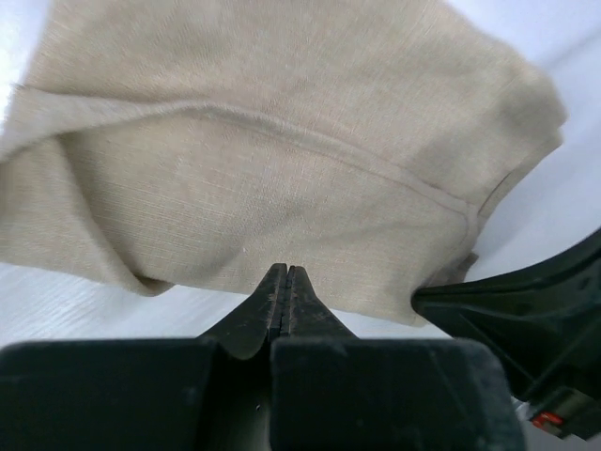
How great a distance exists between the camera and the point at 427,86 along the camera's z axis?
19.8cm

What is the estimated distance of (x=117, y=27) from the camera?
137 millimetres

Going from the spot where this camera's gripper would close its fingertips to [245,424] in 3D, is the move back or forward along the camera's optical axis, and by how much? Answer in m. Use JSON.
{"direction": "back", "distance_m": 0.091}

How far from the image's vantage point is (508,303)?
7.61 inches

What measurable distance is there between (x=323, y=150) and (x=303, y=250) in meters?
0.056

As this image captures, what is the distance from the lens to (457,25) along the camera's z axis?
0.630ft

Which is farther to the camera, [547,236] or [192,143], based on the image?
[547,236]

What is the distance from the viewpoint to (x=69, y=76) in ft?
0.449

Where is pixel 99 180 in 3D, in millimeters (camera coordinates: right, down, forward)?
(-85, -21, 152)

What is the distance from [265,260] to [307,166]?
5.4 centimetres

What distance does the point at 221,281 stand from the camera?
7.43 inches

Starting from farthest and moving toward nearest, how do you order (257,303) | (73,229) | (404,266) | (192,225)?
(404,266) > (192,225) > (73,229) > (257,303)

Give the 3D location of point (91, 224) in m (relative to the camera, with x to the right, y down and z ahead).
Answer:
(-0.089, -0.003, 0.153)

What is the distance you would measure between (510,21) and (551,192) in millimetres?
131

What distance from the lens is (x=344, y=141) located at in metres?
0.188

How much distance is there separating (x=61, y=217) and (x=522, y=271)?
0.225 metres

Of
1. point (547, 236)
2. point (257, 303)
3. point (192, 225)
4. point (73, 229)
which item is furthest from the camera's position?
point (547, 236)

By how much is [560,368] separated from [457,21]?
18.3 cm

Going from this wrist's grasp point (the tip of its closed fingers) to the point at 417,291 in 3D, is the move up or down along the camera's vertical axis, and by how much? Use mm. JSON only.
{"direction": "down", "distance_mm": 25}

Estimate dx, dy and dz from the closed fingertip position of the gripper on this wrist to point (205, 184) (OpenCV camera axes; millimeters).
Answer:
(-39, -37, 19)

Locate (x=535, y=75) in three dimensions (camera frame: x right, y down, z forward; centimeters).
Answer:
(13.9, -9.3, 21.7)

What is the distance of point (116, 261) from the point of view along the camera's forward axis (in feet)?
0.525

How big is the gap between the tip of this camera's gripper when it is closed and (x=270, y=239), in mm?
47

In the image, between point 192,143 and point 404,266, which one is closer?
point 192,143

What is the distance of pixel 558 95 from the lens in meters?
0.234

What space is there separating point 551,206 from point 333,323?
0.268 m

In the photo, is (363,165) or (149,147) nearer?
(149,147)
